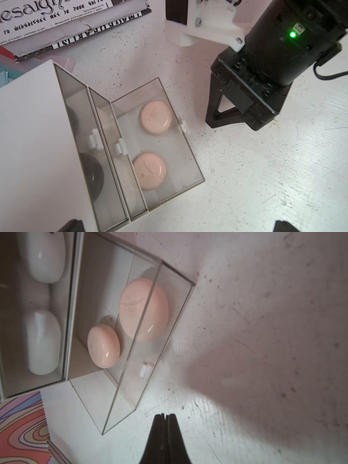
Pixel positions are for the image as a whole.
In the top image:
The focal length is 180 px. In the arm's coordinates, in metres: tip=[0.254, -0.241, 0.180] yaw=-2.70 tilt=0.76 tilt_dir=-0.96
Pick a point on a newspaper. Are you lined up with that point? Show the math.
Newspaper: pixel (58, 10)
Going straight down, the gripper lands at: (205, 200)
Offset right in the picture: about -0.221 m
Offset up in the picture: about 0.272 m
Picture right, in the arm's axes = (cos(yaw), sin(yaw)) = (cos(-2.70), sin(-2.70)) = (-0.904, -0.427)
Picture up, in the arm's axes = (-sin(yaw), cos(yaw)) = (0.427, -0.904)
Move = offset right * picture right + offset up * picture up = -0.221 * (-0.904, -0.427) + 0.272 * (0.427, -0.904) = (0.316, -0.152) m
New position = tip + move = (0.254, -0.241) + (0.316, -0.152) = (0.570, -0.393) m
Distance to move = sqrt(0.316^2 + (-0.152)^2) = 0.351 m
Lined up (within 0.02 m)? 0.351 >= 0.02, so no
